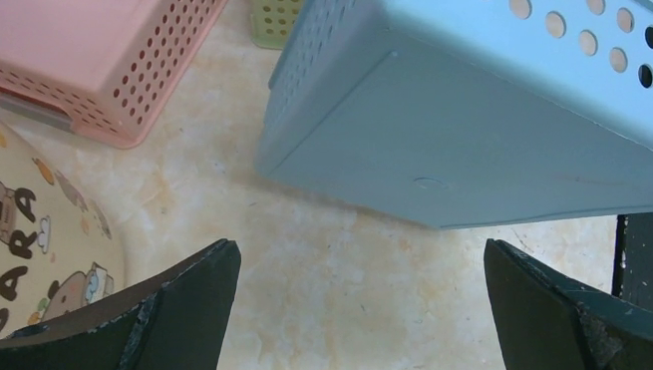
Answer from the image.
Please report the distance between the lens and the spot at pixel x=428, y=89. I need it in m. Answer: Looks like 0.154 m.
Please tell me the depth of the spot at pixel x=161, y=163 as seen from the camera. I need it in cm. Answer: Close to 44.2 cm.
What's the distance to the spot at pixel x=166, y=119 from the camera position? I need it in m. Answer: Maybe 0.460 m.
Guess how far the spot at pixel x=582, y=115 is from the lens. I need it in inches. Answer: I'd say 5.6 in.
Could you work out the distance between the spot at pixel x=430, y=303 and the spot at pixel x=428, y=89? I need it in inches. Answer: 11.2 in or so.
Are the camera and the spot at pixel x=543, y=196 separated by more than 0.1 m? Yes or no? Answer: yes
